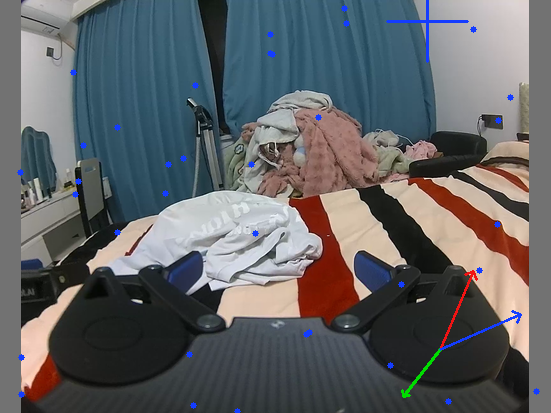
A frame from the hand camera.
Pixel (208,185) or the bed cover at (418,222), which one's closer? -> the bed cover at (418,222)
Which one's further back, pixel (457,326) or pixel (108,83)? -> pixel (108,83)
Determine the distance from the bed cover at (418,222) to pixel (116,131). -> 6.7 ft
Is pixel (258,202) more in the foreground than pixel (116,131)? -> yes
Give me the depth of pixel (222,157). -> 5.4 ft
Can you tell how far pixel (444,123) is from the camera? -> 5.0 ft
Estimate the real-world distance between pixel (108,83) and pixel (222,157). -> 4.0 ft
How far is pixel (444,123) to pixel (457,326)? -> 6.9 ft
